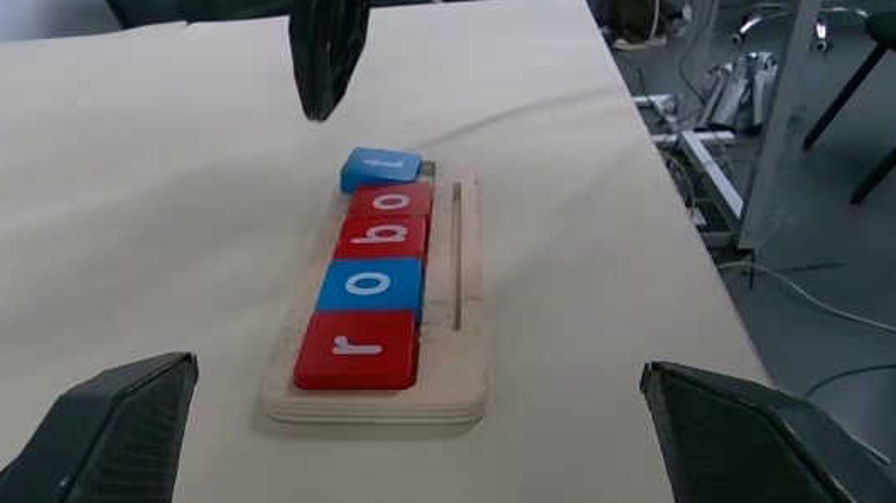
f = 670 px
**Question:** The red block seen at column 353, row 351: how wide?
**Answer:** 1.3 in.

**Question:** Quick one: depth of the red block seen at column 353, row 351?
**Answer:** 7.2 in.

